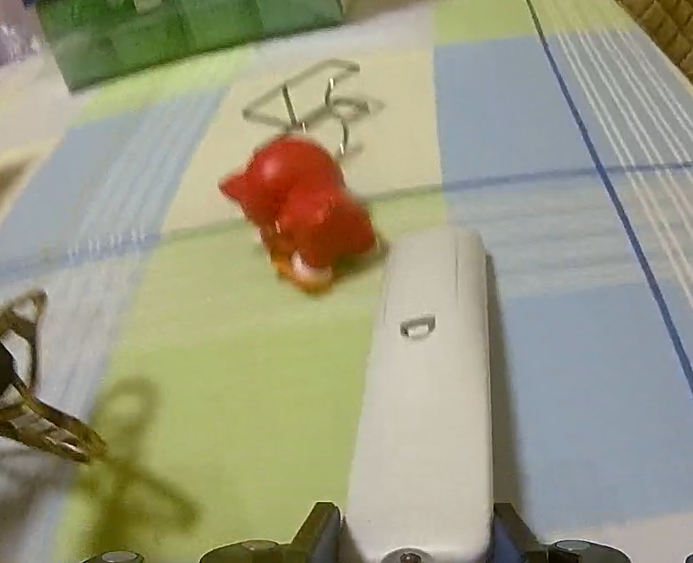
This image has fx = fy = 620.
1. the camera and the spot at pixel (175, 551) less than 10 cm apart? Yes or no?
No
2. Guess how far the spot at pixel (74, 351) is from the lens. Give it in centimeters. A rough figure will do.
27
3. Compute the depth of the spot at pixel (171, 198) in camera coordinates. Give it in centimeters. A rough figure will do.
35
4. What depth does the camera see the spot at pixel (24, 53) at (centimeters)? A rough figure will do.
153
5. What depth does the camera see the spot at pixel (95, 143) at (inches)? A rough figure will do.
17
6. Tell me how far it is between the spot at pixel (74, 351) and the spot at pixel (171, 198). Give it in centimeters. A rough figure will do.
11
